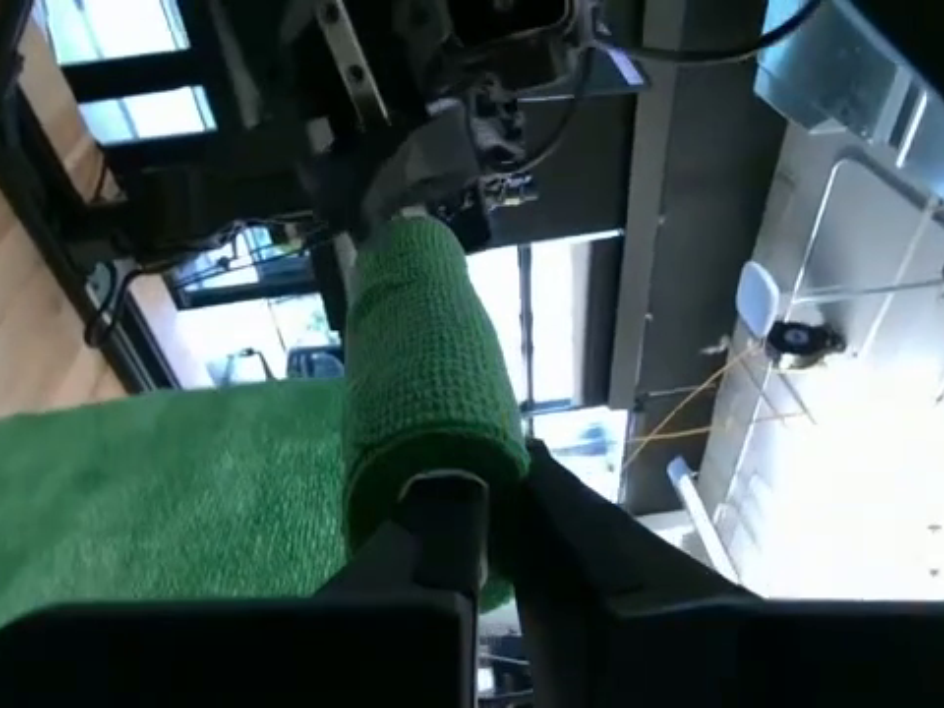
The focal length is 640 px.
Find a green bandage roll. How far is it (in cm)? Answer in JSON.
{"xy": [429, 410], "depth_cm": 9.1}
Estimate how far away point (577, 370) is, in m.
4.196
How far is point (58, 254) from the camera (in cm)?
57.8
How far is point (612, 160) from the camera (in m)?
3.346
